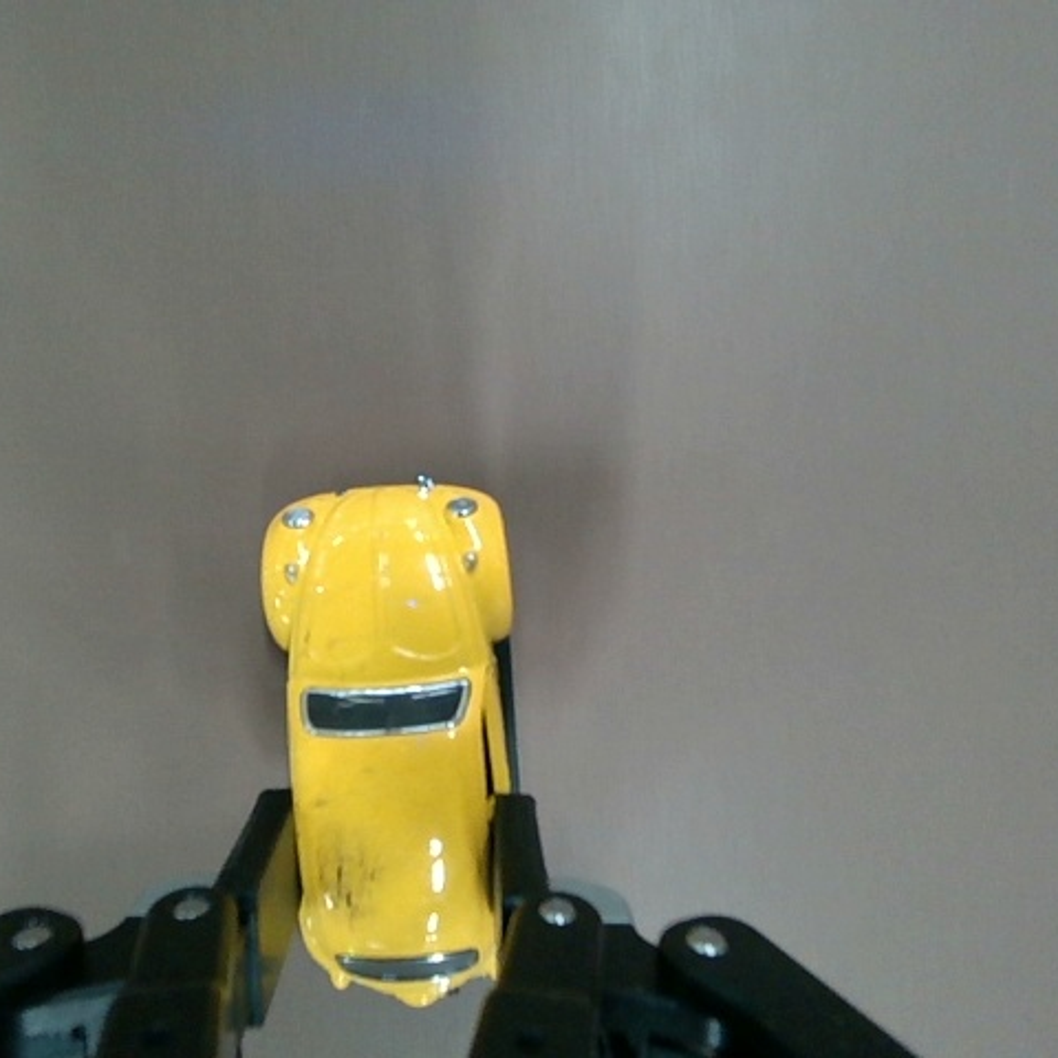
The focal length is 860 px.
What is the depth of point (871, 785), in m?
0.180
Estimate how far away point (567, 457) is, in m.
0.173
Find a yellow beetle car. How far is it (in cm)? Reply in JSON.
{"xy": [386, 583], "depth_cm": 14.6}
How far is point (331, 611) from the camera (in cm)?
14.5
